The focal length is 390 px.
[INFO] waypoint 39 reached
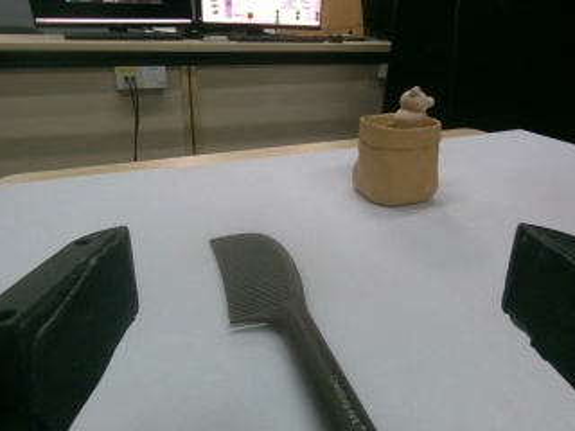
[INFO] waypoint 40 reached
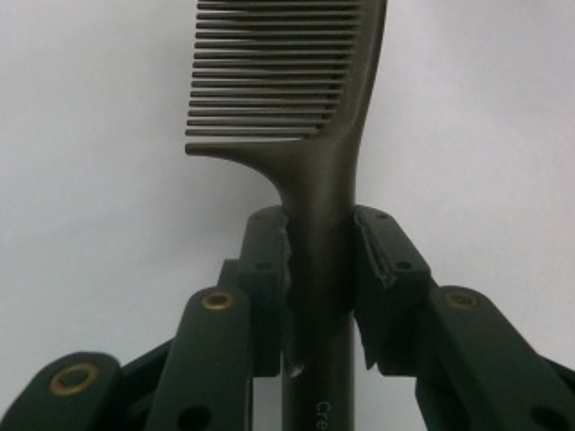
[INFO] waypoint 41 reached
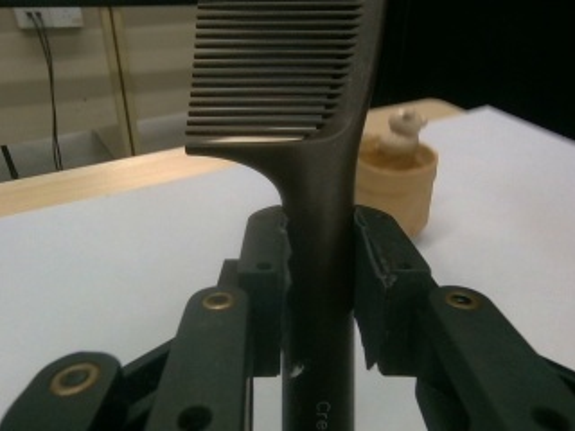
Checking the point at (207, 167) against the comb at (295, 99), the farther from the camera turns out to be the point at (207, 167).
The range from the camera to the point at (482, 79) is 111.4 cm.
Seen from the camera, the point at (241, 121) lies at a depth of 8.7 cm.
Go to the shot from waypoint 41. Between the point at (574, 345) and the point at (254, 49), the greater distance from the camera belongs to the point at (574, 345).
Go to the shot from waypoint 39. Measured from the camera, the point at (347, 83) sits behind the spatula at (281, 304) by 146.6 cm.
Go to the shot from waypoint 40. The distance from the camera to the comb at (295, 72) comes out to 8.8 cm.
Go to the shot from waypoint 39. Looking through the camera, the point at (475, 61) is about 129.9 cm away.
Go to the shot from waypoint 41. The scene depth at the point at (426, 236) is 35.5 cm.
